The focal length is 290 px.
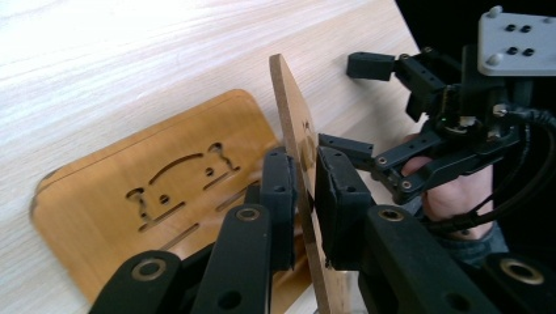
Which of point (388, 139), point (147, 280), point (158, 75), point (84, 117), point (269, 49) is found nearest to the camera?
point (147, 280)

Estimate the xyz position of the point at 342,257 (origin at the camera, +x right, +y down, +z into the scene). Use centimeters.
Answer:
(1.9, 2.9, 8.3)

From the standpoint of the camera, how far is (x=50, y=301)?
0.448ft

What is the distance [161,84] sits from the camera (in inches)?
7.16

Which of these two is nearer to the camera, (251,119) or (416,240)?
(416,240)

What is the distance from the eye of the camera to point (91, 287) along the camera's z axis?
139 mm

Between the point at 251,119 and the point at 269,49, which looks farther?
the point at 269,49

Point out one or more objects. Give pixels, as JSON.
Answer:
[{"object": "thin board", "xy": [303, 157]}]

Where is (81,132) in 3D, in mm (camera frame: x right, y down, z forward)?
(-107, -13, 155)

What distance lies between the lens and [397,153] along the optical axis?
7.65 inches

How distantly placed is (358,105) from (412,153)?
0.321 feet

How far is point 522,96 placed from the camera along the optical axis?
6.27 inches

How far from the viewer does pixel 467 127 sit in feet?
0.63

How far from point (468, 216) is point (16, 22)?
0.32 m

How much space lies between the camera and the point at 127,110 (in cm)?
16.9

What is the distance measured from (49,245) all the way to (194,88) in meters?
0.12

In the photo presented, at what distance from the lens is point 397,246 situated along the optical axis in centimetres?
6.1

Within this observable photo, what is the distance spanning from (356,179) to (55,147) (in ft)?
0.50
